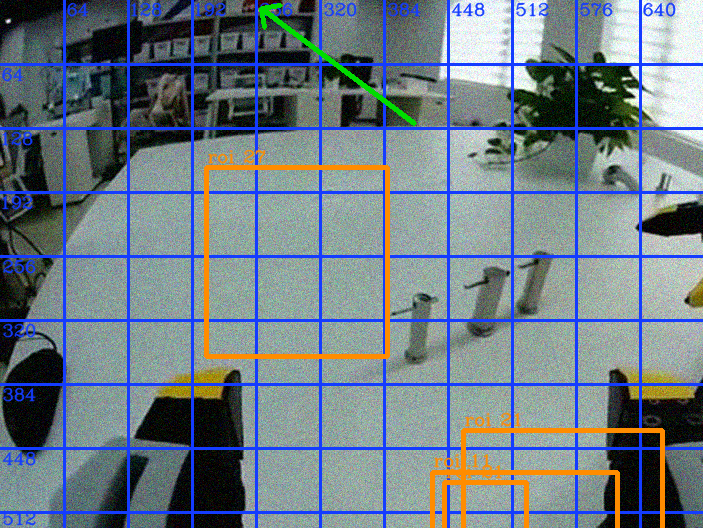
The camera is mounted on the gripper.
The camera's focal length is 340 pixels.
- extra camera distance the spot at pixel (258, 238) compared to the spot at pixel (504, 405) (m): 0.226
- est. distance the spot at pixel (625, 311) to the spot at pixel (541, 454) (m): 0.232
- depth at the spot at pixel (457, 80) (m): 3.575
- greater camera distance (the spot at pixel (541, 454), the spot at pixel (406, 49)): spot at pixel (406, 49)
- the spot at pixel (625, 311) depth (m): 0.301
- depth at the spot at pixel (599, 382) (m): 0.228
